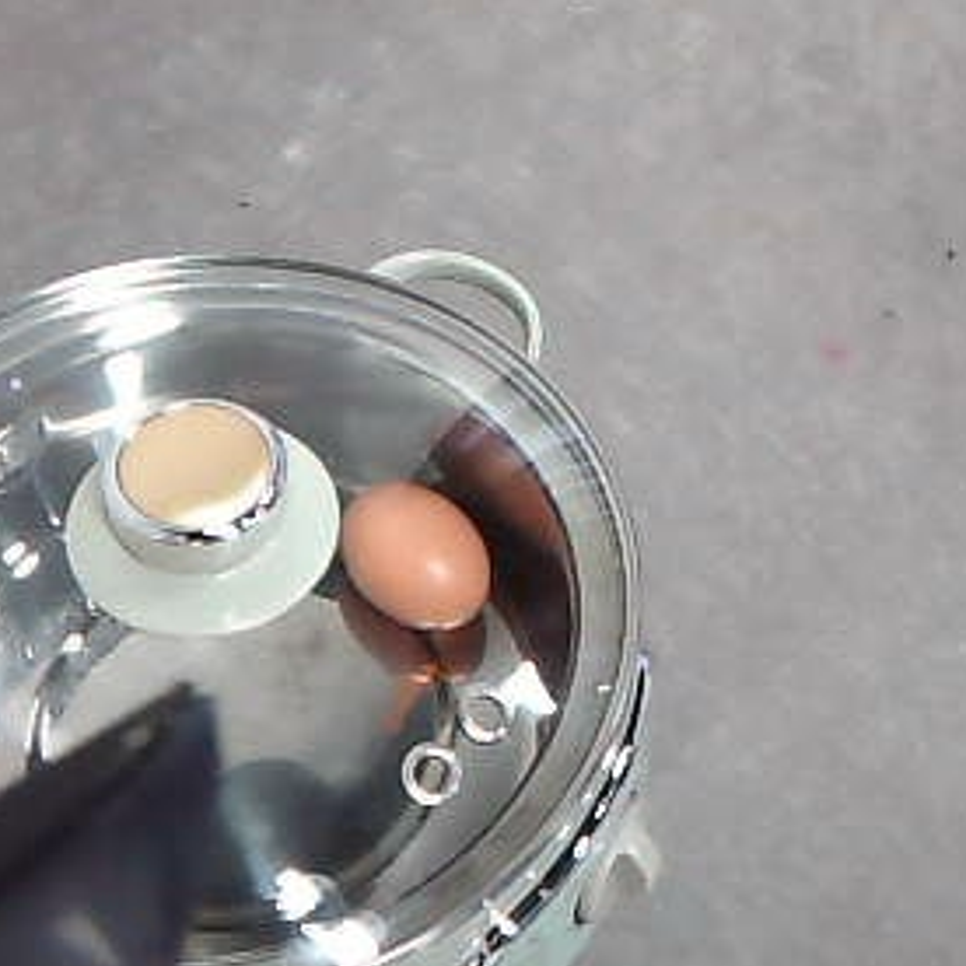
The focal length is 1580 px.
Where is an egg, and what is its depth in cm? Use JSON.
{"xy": [411, 547], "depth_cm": 52.6}
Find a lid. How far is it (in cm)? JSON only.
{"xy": [78, 512], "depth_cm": 42.9}
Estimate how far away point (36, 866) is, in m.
0.098
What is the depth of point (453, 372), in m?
0.513
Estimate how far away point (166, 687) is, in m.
0.569
